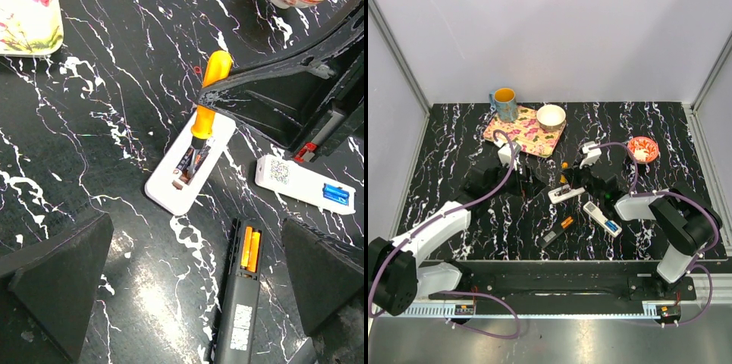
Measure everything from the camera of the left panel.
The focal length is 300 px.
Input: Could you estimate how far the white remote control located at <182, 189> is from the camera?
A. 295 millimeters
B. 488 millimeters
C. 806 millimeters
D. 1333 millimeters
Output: A
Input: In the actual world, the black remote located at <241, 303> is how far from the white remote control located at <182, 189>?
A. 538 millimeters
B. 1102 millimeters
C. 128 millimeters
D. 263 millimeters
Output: C
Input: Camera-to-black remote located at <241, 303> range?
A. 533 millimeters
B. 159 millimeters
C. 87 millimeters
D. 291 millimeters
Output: D
